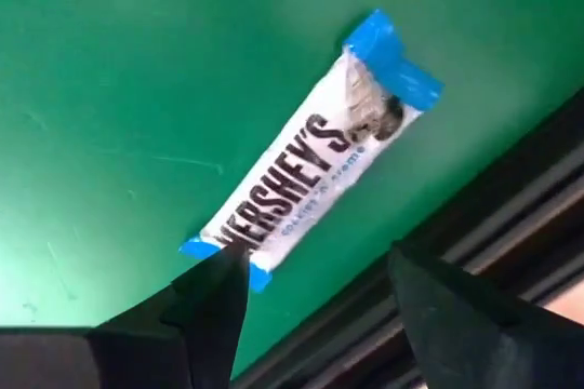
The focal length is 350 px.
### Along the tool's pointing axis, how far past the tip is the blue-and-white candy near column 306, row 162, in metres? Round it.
0.01m in the pointing direction.

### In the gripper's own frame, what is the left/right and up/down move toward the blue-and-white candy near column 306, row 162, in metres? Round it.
Move 0.01m left and 0.03m up.

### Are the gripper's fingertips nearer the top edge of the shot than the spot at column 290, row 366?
Yes.

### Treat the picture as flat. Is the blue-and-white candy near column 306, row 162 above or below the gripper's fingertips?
The blue-and-white candy near column 306, row 162 appears above the gripper's fingertips in the picture.

